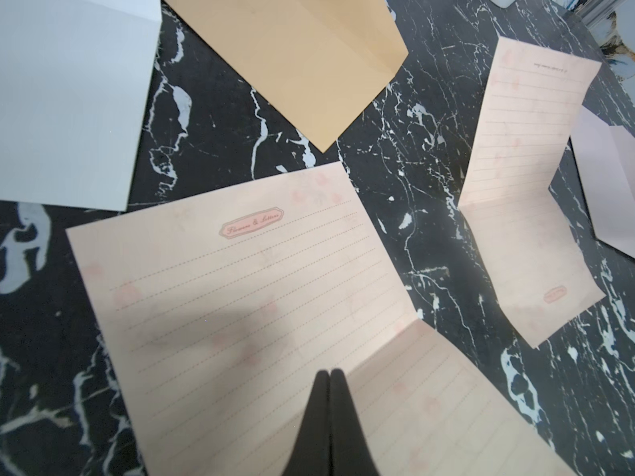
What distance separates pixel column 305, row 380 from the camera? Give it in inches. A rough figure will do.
~5 in
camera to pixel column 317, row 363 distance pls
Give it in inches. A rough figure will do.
~5 in
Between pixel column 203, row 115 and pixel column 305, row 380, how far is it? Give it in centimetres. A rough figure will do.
~14 cm
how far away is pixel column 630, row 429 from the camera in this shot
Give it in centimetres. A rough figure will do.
~19 cm
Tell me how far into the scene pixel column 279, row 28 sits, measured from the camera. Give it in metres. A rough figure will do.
~0.19 m
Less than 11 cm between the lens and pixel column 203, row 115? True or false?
false
